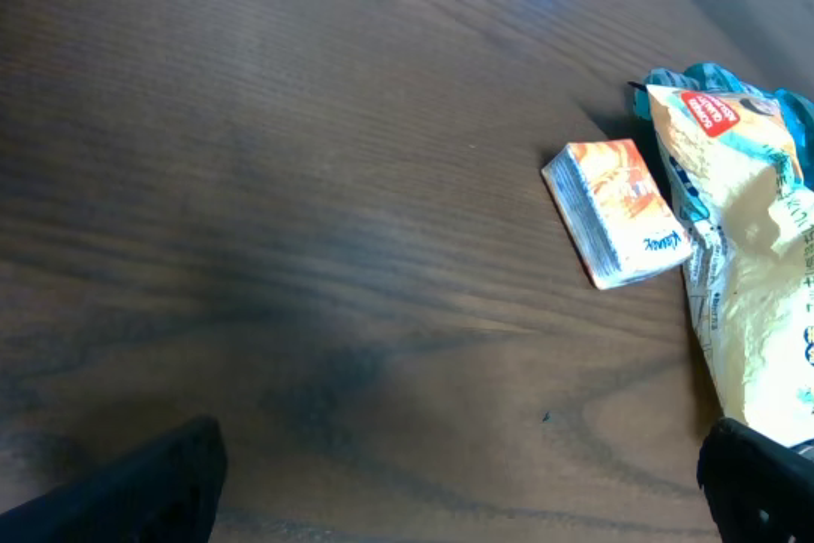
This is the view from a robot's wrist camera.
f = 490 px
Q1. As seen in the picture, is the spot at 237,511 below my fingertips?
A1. yes

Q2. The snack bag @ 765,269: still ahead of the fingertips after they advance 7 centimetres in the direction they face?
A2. yes

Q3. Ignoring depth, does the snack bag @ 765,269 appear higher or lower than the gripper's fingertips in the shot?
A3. higher

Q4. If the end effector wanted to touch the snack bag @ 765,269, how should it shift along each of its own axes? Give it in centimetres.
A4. 15.3 centimetres to the right; 3.3 centimetres down; 14.8 centimetres forward

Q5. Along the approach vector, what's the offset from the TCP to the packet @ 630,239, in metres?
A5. 0.147 metres

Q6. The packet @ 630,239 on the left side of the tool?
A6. no

